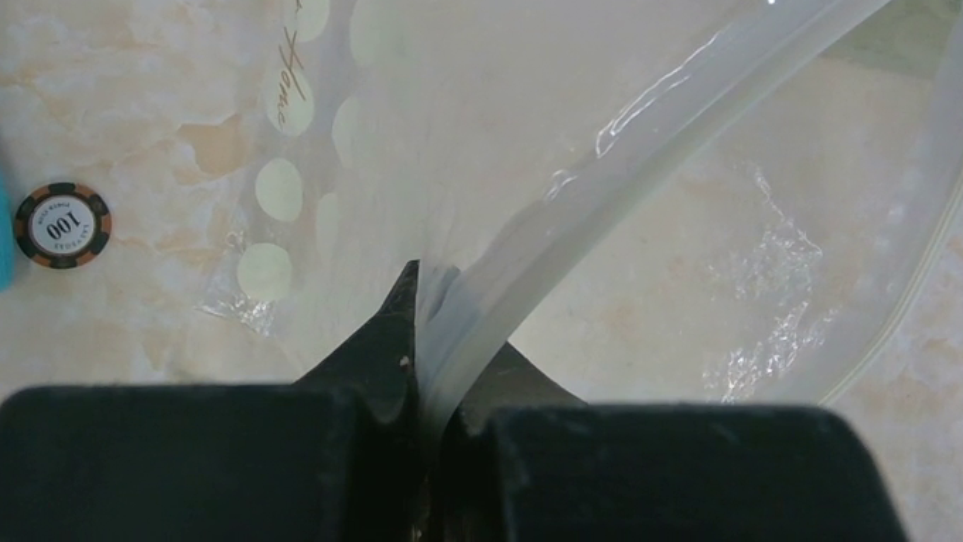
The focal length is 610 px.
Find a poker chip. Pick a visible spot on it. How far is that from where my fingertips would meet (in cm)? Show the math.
Where the fingertips would meet: pixel (431, 282), depth ≈ 14.9 cm
Poker chip: pixel (61, 220), depth ≈ 27.9 cm
Forward = object depth - fingertip depth = 27.9 - 14.9 = 13.0 cm
Right of the fingertips ≈ -17.0 cm
Down from the fingertips ≈ -1.1 cm
Total distance = √(forward² + right² + down²) = √(13.0² + (-17.0)² + (-1.1)²) = 21.4 cm
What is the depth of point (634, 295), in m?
0.349
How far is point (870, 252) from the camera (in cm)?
39.4
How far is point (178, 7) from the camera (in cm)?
30.3
